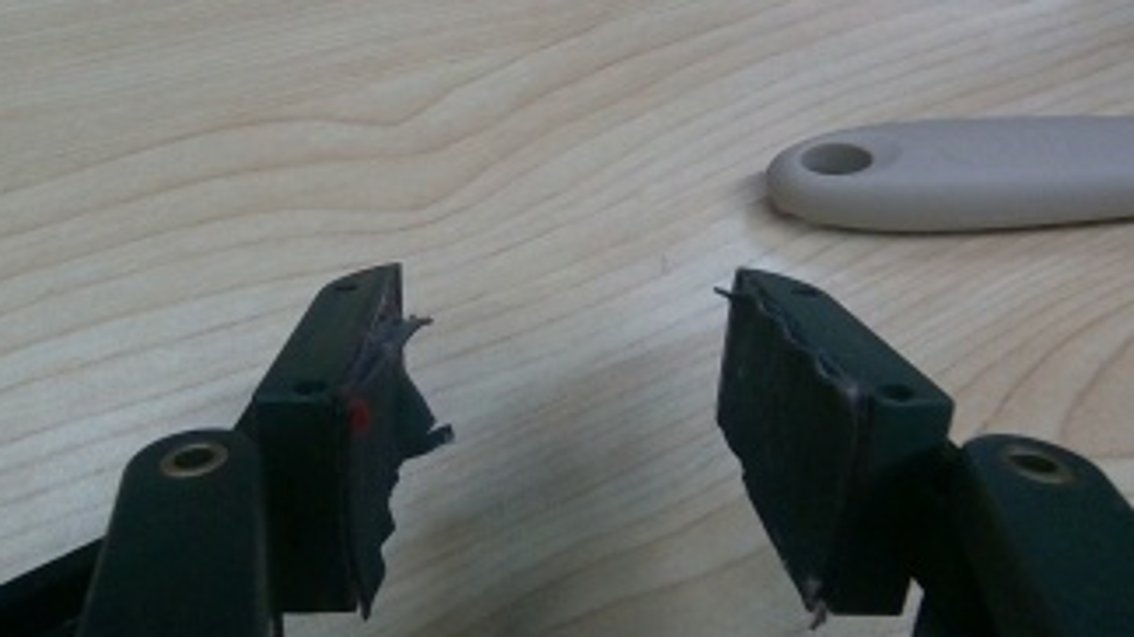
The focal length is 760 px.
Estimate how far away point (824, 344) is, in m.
0.081
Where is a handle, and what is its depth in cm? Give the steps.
Location: (999, 173)
Endpoints: (1001, 119), (1004, 224)
Span in the image = √((1004 − 1001)² + (224 − 119)²) = 105 px
Actual span ≈ 2.2 cm
Distance = focal length × actual span / span in the image = 760 × 2.2 / 105 = 15.9 cm
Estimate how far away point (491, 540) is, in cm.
12.2
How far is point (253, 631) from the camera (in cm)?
5.1
